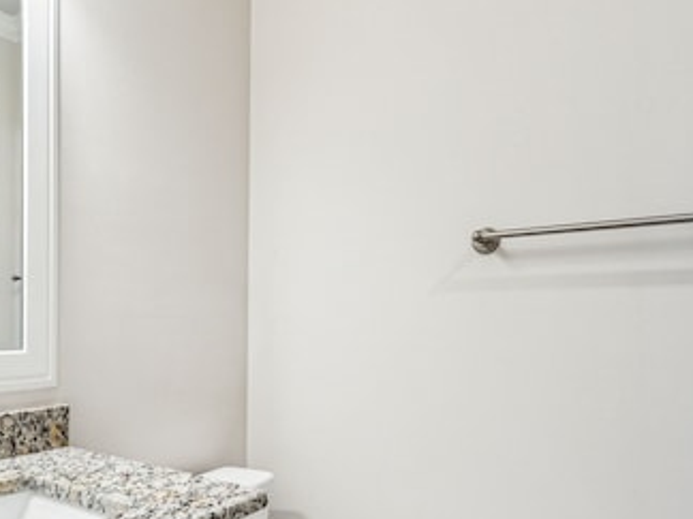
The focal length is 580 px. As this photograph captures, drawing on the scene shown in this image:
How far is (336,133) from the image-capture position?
175 cm

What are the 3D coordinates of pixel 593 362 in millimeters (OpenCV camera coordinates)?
(523, 237, 1397)

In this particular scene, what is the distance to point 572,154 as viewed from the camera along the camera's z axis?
1.47 m

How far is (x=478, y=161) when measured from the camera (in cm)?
156

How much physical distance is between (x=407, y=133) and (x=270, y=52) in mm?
566

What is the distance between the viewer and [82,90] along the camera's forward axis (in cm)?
129

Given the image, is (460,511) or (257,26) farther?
(257,26)

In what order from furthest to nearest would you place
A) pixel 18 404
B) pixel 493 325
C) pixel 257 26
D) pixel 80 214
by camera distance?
1. pixel 257 26
2. pixel 493 325
3. pixel 80 214
4. pixel 18 404

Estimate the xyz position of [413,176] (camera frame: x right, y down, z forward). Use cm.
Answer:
(16, -21, 163)

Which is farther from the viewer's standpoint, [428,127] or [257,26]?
[257,26]

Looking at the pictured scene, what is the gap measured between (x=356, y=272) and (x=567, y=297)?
53cm

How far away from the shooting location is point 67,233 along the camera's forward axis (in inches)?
48.2

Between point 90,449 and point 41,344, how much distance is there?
0.95 ft

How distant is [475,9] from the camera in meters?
1.61

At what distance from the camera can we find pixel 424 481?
60.0 inches

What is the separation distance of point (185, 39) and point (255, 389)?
3.47ft

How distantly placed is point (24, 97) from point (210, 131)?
62 centimetres

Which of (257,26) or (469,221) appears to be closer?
(469,221)

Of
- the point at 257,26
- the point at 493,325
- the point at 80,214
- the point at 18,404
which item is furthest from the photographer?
the point at 257,26

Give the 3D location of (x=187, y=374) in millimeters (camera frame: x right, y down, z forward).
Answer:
(-453, 327, 1549)

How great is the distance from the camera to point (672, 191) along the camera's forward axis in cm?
138

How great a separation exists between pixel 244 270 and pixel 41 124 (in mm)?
799

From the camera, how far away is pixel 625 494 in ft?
4.39
